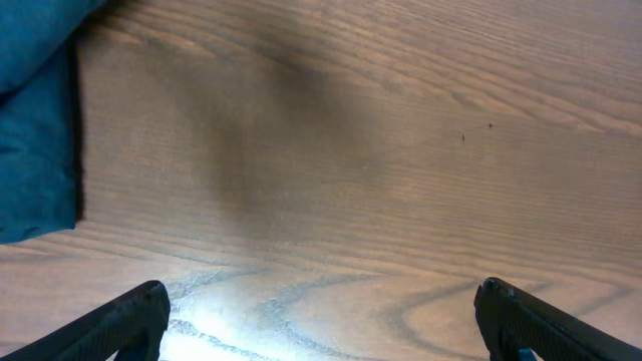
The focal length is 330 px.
Input: Work out whether the spot at column 41, row 33 or the spot at column 78, row 128 is the more distant one.
Output: the spot at column 78, row 128
Input: For the log: distance between the spot at column 574, row 112 and the spot at column 41, row 33? Roughly is fine.
Output: 51 cm
Input: What is the distance between the camera and the spot at column 253, row 277? Roughly is fine.
Output: 28 cm
Input: Tell me the distance from the viewpoint to the spot at column 473, row 211. Roughly is fine.
Output: 33 cm
Input: The spot at column 591, row 339 and the spot at column 78, row 128: distance? Roughly is fine.
Output: 33 cm
Input: Tell me if the spot at column 595, row 179 is nearer to the camera than 87 cm. Return a boolean.
Output: true
Input: What's the range from the camera to the spot at column 591, row 339? Roughly is fine.
Output: 6 cm
Input: What depth does the camera see the spot at column 574, row 112 at? Roughly is fine.
Output: 38 cm
